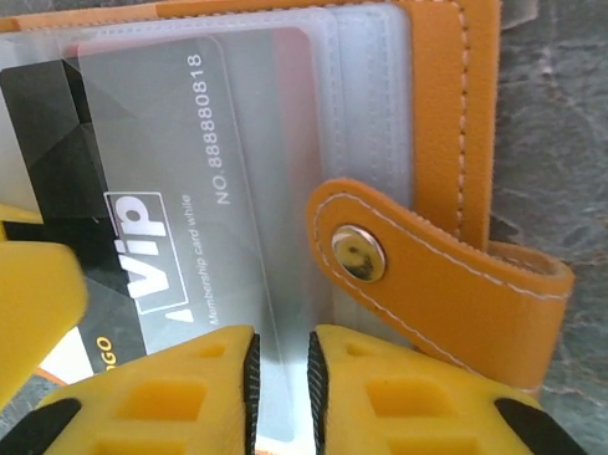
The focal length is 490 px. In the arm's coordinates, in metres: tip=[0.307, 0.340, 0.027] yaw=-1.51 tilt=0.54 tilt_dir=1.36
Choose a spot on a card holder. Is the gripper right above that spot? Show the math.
Card holder: at (445, 81)
Spot straight below the gripper: (286, 345)
Gap right in the image ≈ 0.024 m
Gap up in the image ≈ 0.052 m
Image right, in the arm's axes = (cos(yaw), sin(yaw)) = (cos(-1.51), sin(-1.51)) = (0.061, -0.998)
Image up, in the arm's axes = (-sin(yaw), cos(yaw)) = (0.998, 0.061)
Move = gap right × image right + gap up × image up = 0.024 × (0.061, -0.998) + 0.052 × (0.998, 0.061) = (0.053, -0.021) m
Target = tip + move = (0.307, 0.340) + (0.053, -0.021) = (0.360, 0.319) m
Distance to move = √(0.053² + (-0.021)²) = 0.057 m
Lined up (within 0.02 m)? 0.057 ≥ 0.02, so no
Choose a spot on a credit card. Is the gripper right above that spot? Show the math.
Credit card: at (180, 178)
Spot straight below the gripper: (286, 345)
Gap right in the image ≈ -0.020 m
Gap up in the image ≈ 0.031 m
Image right, in the arm's axes = (cos(yaw), sin(yaw)) = (cos(-1.51), sin(-1.51)) = (0.061, -0.998)
Image up, in the arm's axes = (-sin(yaw), cos(yaw)) = (0.998, 0.061)
Move = gap right × image right + gap up × image up = -0.020 × (0.061, -0.998) + 0.031 × (0.998, 0.061) = (0.030, 0.022) m
Target = tip + move = (0.307, 0.340) + (0.030, 0.022) = (0.337, 0.362) m
Distance to move = √(0.030² + 0.022²) = 0.037 m
Lined up (within 0.02 m)? 0.037 ≥ 0.02, so no
